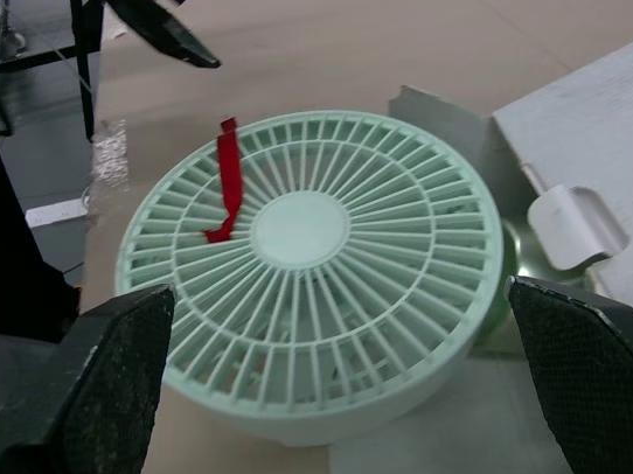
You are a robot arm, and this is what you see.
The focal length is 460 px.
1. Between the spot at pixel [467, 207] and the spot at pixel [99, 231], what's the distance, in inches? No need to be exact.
Estimated: 9in.
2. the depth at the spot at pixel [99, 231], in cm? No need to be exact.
Maybe 28cm.
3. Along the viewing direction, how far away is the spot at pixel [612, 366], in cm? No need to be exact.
Depth: 7cm.
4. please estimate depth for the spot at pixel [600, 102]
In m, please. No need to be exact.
It's about 0.18m away.
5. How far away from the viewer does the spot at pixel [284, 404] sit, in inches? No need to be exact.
The spot at pixel [284, 404] sits about 5in away.
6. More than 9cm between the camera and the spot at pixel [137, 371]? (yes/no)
no
